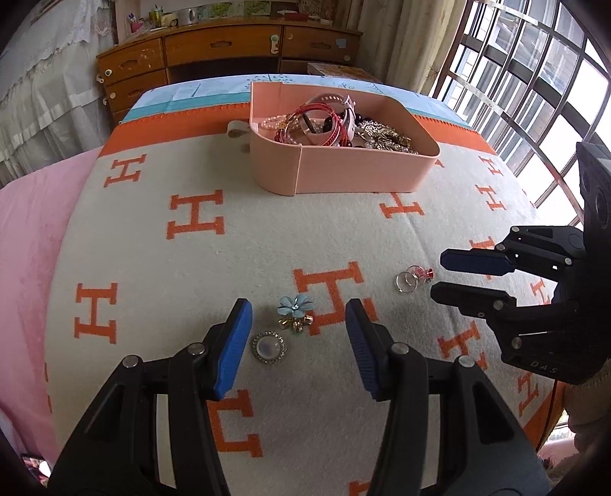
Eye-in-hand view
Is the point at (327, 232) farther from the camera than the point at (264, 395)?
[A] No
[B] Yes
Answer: [B] Yes
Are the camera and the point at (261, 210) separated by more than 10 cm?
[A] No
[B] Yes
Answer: [B] Yes
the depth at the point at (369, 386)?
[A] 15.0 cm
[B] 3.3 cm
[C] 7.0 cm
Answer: [C] 7.0 cm
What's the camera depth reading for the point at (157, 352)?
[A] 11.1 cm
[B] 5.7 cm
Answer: [A] 11.1 cm
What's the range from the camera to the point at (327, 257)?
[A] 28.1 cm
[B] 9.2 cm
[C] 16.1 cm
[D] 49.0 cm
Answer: [C] 16.1 cm
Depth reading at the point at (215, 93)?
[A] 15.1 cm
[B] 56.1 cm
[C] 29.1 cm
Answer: [C] 29.1 cm
